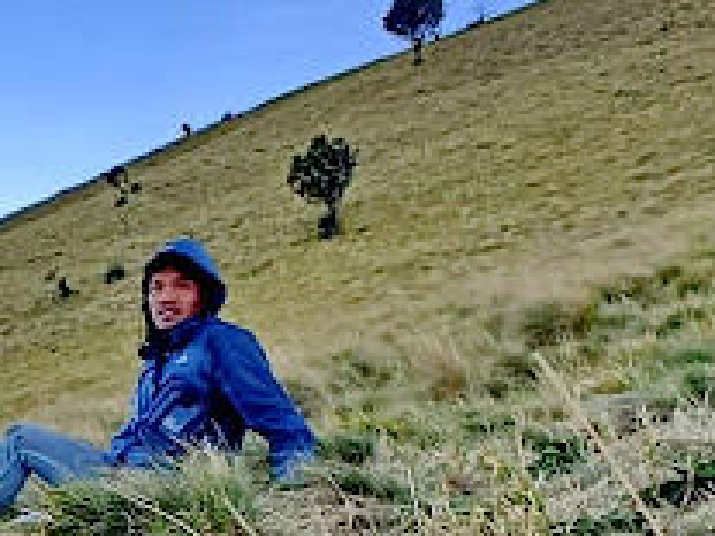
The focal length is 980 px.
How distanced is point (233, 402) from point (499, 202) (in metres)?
28.3

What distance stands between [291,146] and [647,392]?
44.0 m

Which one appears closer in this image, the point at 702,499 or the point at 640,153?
the point at 702,499

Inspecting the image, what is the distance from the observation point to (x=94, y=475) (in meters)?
3.87

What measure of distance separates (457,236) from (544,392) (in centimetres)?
2278

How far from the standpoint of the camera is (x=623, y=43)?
48246 mm

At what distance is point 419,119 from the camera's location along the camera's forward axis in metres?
46.9

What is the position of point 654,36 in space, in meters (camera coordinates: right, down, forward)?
(12.75, -10.56, 47.71)

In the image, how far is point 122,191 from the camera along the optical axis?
5078cm

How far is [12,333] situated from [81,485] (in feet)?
105

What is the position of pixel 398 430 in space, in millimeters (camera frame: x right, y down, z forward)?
(175, 882, 5808)

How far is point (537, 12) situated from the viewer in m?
61.0

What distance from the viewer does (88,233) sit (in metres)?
45.1

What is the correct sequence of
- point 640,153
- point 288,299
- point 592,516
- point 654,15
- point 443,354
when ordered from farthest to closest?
point 654,15 → point 640,153 → point 288,299 → point 443,354 → point 592,516

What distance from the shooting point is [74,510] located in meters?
3.30

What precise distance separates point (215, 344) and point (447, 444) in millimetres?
1108

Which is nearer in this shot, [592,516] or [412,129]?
[592,516]

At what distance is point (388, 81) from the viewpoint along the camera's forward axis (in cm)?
5657

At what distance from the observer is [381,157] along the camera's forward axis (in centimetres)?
4237

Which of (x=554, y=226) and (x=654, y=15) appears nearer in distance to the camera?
(x=554, y=226)

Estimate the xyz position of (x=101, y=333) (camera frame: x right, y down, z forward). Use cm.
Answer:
(-785, 207, 2967)

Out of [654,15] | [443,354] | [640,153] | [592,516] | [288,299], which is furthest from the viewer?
[654,15]

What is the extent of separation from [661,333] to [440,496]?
21.4 ft
